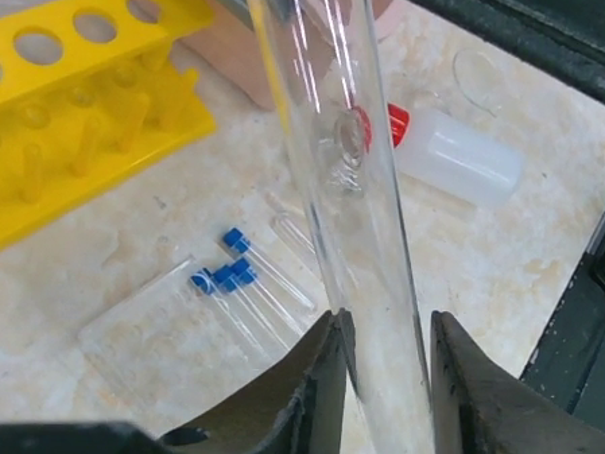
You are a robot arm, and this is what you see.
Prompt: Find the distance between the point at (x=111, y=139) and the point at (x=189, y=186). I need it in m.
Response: 0.058 metres

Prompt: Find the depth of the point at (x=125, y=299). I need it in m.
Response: 0.383 metres

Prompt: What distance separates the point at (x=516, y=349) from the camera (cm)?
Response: 49.8 centimetres

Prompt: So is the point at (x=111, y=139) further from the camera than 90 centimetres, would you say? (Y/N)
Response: N

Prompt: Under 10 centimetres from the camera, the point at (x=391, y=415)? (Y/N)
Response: N

